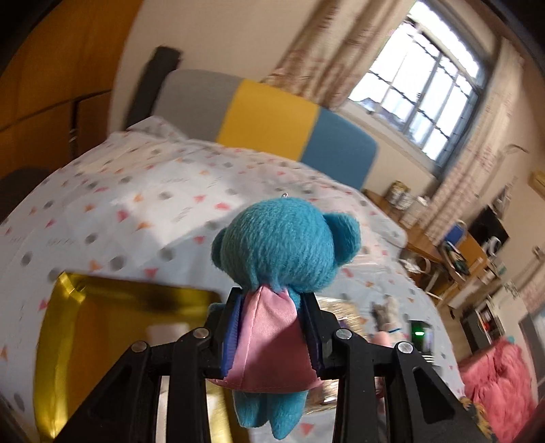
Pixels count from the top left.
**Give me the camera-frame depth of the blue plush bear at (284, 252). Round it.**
Estimated at 10 centimetres.

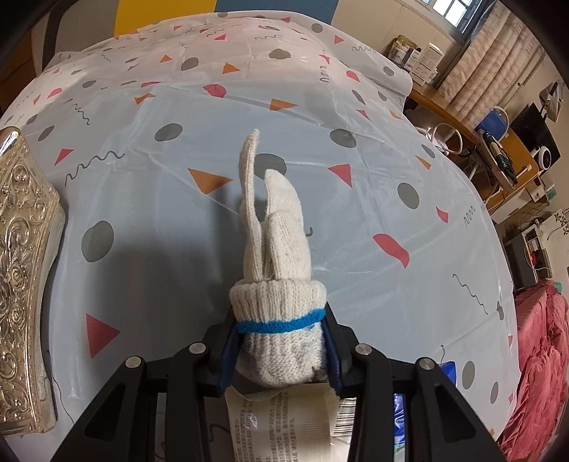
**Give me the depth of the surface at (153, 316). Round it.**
Estimated at 10 centimetres.

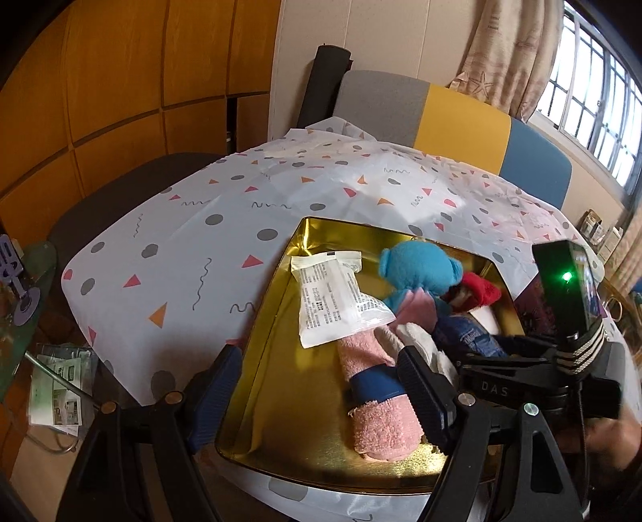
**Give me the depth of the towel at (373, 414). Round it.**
Estimated at 16 centimetres.

